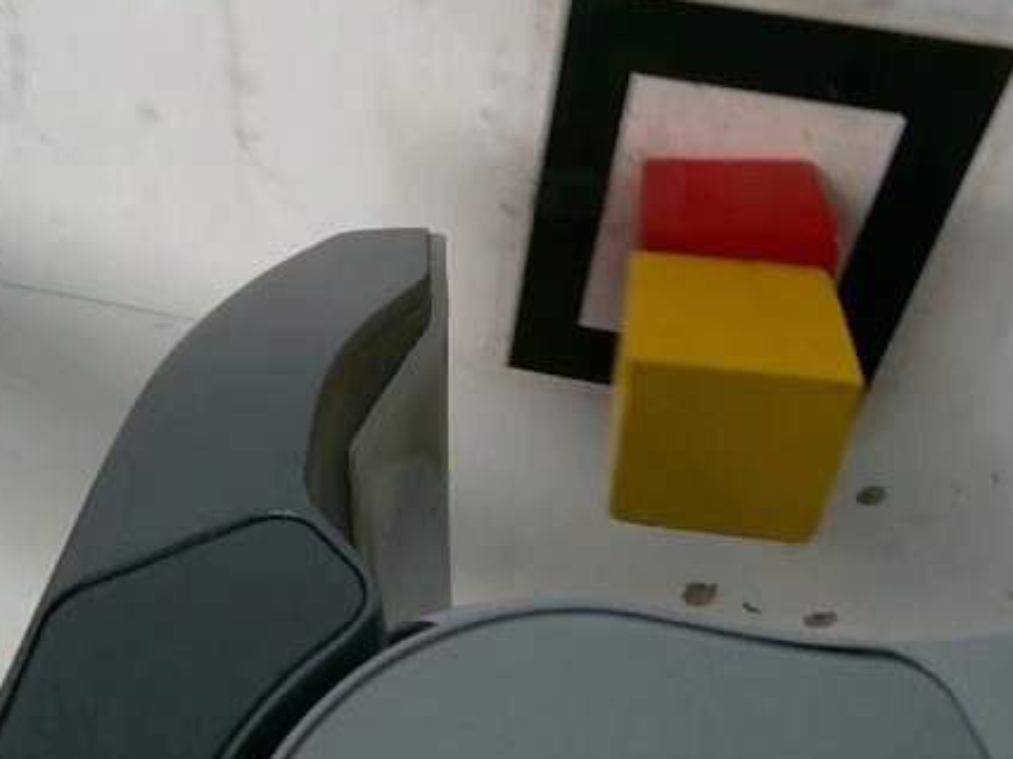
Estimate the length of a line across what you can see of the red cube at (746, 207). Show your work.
Physical size ≈ 4.1 cm
Edge pixels: (641, 193), (838, 220)
Apparent size = sqrt((838 - 641)^2 + (220 - 193)^2) = 199 px
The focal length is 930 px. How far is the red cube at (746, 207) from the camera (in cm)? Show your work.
Depth = focal length * physical size / apparent size = 930 * 4.1 / 199 = 19.2 cm
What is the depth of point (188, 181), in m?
0.251
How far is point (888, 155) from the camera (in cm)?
21.1
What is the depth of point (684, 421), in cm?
16.7
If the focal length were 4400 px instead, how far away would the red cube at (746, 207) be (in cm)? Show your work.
Depth = focal length * physical size / apparent size = 4400 * 4.1 / 199 = 90.7 cm
